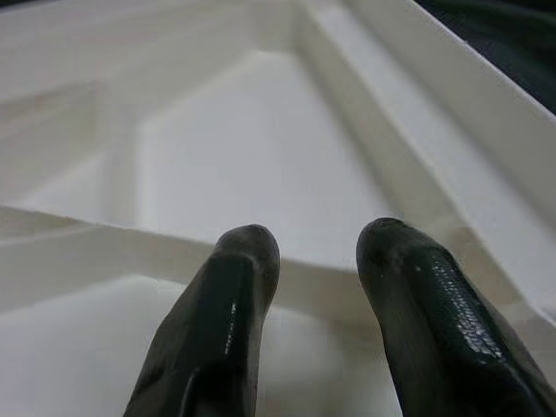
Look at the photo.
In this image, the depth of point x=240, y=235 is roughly 3 inches.
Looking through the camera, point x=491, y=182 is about 6 inches away.
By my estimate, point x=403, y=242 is 3 inches from the camera.
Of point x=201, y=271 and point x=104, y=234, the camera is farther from point x=104, y=234.
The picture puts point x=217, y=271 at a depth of 3 inches.
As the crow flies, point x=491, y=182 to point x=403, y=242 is 4 inches.
